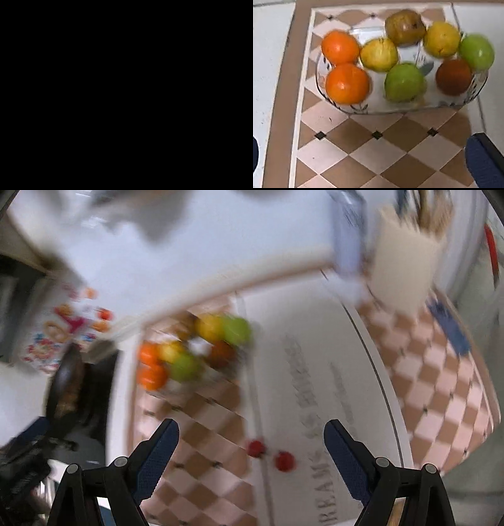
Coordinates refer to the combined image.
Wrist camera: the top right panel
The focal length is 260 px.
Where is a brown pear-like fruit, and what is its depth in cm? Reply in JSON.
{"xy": [405, 27], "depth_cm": 37.9}
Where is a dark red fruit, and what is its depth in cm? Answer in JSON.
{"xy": [454, 76], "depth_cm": 34.6}
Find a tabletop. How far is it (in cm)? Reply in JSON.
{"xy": [270, 34], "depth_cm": 49.0}
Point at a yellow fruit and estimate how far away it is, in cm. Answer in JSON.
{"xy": [380, 54], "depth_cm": 37.7}
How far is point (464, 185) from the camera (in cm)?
30.6
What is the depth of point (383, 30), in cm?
44.4
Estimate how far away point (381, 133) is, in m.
0.36
